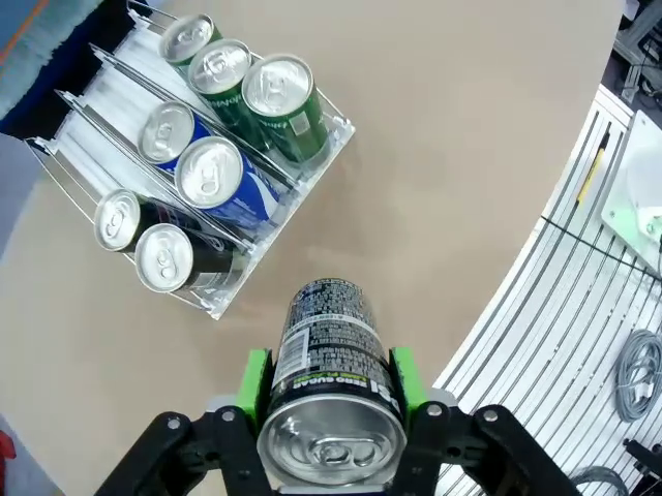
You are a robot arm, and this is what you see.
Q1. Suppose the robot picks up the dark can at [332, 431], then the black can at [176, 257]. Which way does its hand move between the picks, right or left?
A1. left

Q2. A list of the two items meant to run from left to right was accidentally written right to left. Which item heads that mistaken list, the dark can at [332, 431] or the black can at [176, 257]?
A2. the dark can

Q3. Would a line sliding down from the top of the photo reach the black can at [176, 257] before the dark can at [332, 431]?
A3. yes

